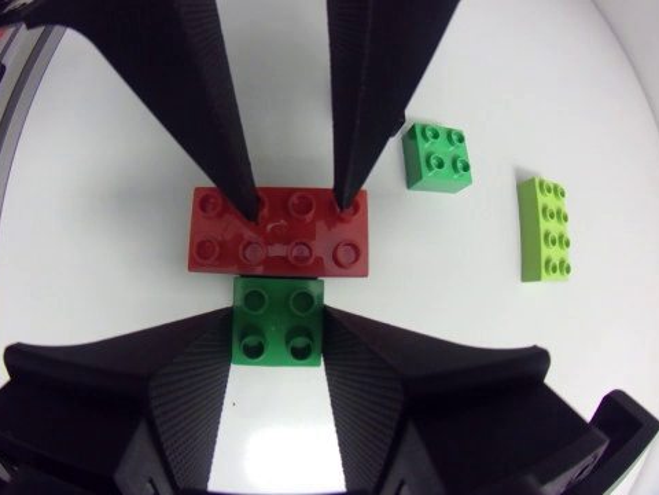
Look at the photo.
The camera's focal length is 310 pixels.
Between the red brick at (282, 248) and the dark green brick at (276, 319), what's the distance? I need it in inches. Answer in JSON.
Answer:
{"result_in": 0.9}
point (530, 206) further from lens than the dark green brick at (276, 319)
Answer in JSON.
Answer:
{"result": true}
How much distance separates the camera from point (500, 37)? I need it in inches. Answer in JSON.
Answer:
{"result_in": 8.0}
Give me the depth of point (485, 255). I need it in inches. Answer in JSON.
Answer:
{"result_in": 6.6}
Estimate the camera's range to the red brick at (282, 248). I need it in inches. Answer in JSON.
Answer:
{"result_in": 4.0}
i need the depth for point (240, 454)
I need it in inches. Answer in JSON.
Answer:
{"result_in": 5.2}
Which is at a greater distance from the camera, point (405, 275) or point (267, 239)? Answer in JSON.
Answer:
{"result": "point (405, 275)"}
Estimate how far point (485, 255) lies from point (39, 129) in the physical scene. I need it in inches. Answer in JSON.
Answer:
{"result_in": 11.6}
